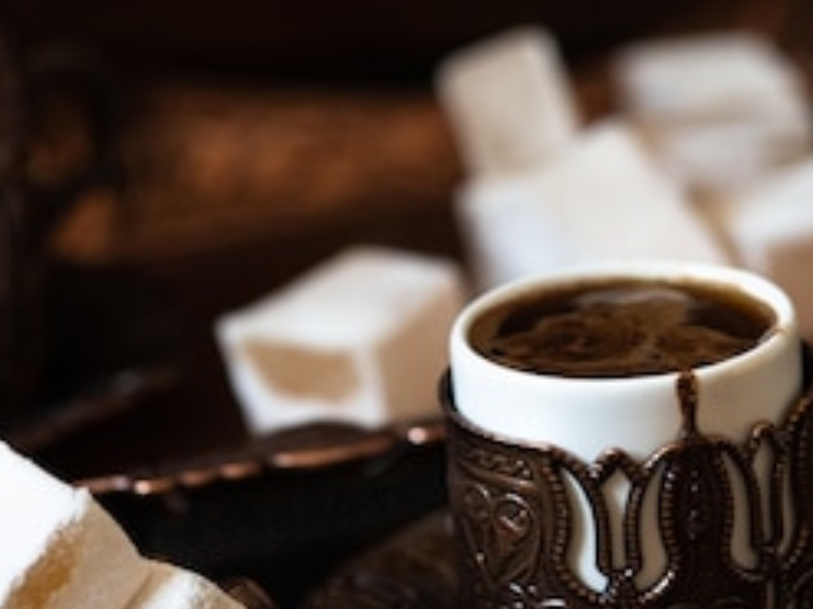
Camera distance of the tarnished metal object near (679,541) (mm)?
684 millimetres
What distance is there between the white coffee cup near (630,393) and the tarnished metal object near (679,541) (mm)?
24 millimetres
